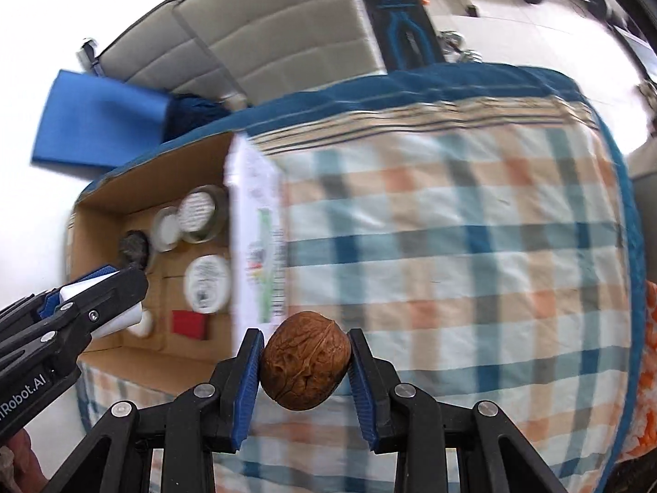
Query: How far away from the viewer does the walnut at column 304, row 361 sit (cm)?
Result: 10 centimetres.
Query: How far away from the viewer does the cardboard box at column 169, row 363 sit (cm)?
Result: 34 centimetres.
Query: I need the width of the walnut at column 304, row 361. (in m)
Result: 0.03 metres.
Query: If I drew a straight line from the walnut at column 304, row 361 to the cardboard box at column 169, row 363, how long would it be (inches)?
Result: 13 inches.
